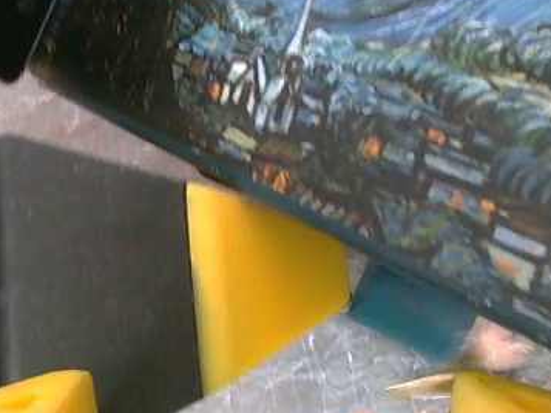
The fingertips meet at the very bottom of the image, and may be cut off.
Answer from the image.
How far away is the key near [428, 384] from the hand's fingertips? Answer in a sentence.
Right now, the key near [428, 384] is 0.076 meters from the gripper tips.
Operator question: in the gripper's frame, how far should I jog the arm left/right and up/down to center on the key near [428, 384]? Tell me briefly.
Move the gripper 0.040 meters right and 0.044 meters down.
